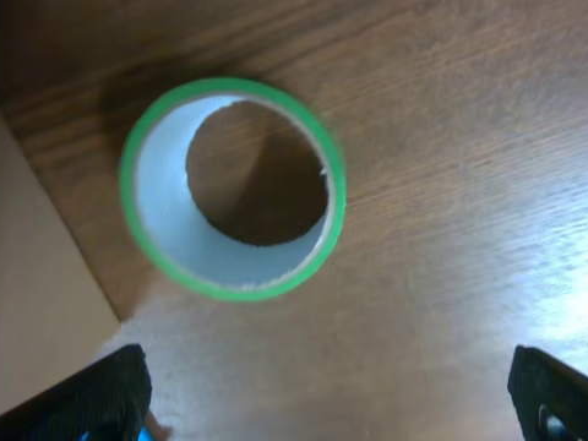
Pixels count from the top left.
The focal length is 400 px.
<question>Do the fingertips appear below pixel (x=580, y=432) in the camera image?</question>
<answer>no</answer>
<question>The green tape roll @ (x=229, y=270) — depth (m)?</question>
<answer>~0.184 m</answer>
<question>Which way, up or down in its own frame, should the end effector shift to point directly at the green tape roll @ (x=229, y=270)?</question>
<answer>down</answer>
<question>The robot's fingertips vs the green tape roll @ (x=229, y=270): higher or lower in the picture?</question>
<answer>lower</answer>
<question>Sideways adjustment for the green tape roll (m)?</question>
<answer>0.048 m to the left</answer>
